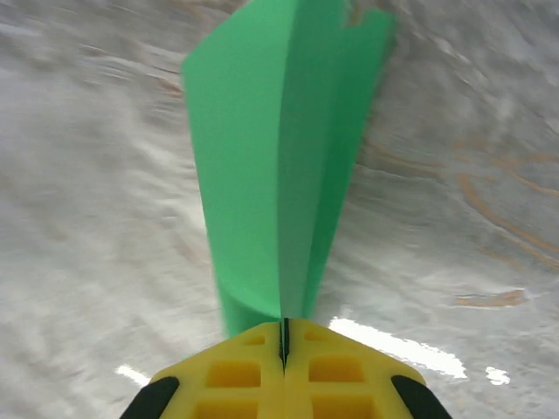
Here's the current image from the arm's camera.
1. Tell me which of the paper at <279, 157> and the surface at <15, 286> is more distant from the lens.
The surface at <15, 286> is the farther one.
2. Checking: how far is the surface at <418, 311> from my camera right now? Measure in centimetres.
Approximately 14 centimeters.
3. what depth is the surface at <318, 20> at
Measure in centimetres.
Roughly 14 centimeters.
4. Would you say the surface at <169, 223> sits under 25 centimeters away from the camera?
Yes.
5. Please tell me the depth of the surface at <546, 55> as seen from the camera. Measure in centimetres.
I'd say 12 centimeters.
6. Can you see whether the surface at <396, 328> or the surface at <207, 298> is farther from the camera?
The surface at <207, 298> is further.
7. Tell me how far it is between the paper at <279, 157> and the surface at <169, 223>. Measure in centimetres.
My estimate is 7 centimeters.
